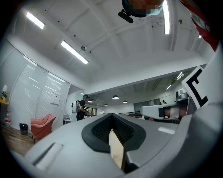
**Tell me the distance from the viewpoint to point <94, 98>. [feet]**
20.0 feet

**Looking at this photo, what's the depth of point <149, 94> in feet?**
20.3 feet

**Compute the depth difference, point <87, 76> minus point <156, 70>. [feet]**
5.4 feet

**Give me the range from the camera to point <90, 108>. [feet]**
21.4 feet

**What's the as-the-crow-flies distance from point <116, 78> to point <94, 98> in feet?**
15.2 feet

**Compare point <116, 78> with point <96, 100>: which one is closer to the camera?**
point <116, 78>

